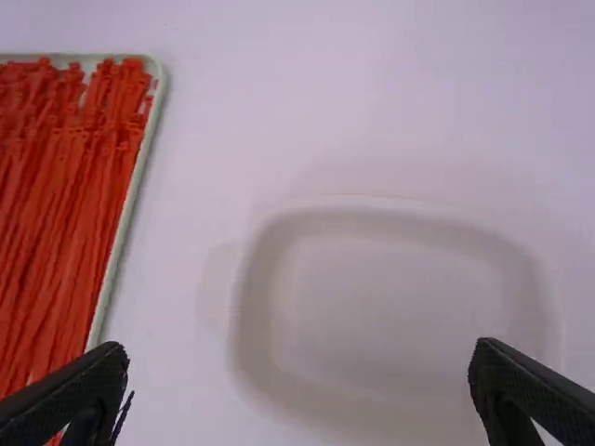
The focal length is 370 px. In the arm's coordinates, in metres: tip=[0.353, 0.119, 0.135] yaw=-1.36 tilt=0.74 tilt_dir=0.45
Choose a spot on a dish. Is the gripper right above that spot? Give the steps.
Dish: at (390, 278)
Where the gripper would land: (352, 338)
Offset right in the image ≈ 0.028 m
Offset up in the image ≈ 0.041 m
Image right, in the arm's axes = (cos(yaw), sin(yaw)) = (cos(-1.36), sin(-1.36)) = (0.209, -0.978)
Image up, in the arm's axes = (-sin(yaw), cos(yaw)) = (0.978, 0.209)
Move = offset right · image right + offset up · image up = 0.028 · (0.209, -0.978) + 0.041 · (0.978, 0.209) = (0.046, -0.019) m
New position = tip + move = (0.353, 0.119) + (0.046, -0.019) = (0.399, 0.100) m
Length of the move = √(0.046² + (-0.019)²) = 0.050 m
Lined up (within 0.02 m)? 0.050 ≥ 0.02, so no
